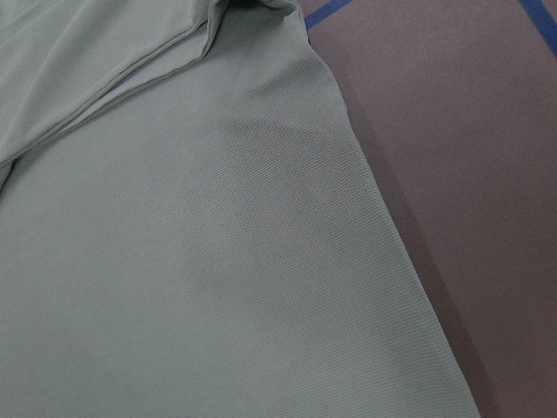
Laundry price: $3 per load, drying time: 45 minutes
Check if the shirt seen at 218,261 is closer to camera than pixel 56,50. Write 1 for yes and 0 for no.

1

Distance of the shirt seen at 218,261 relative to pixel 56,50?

289mm

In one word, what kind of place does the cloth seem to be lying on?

Table

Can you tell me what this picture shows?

A piece of plain gray-green fabric, partly folded at the top left, lies on a brownish surface with blue lines.

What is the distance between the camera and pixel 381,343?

262mm

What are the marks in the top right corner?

Blue stripes

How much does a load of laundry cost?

A load of laundry costs $3.

